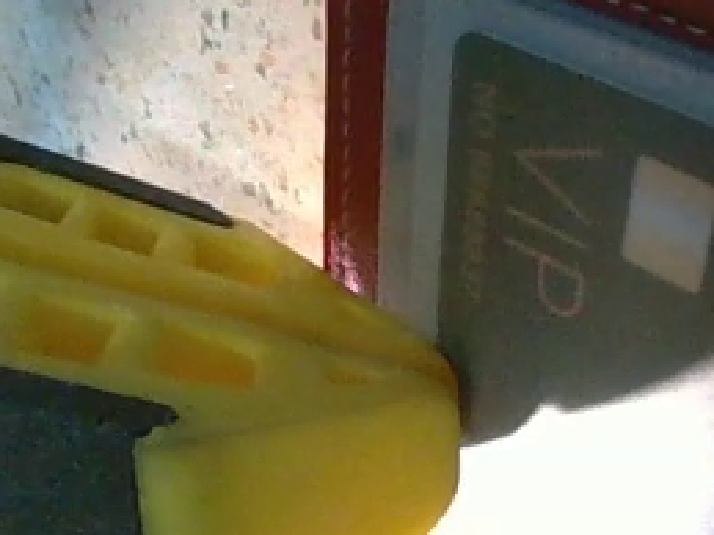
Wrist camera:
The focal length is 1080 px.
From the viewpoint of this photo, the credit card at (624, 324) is 10 cm away.
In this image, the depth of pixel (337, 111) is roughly 13 cm.
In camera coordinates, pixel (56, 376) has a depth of 9 cm.
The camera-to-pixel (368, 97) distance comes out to 12 cm.
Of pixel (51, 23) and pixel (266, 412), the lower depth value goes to pixel (266, 412).
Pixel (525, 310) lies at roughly 11 cm from the camera.
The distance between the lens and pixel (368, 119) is 12 cm.
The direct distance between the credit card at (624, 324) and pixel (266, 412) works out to 3 cm.
